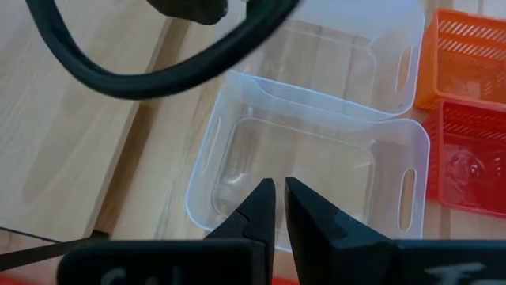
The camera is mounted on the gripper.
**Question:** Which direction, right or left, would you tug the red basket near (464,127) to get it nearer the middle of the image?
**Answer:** left

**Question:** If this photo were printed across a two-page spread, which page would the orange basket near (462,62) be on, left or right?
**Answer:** right

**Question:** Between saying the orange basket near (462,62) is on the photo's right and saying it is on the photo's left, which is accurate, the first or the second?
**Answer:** the first

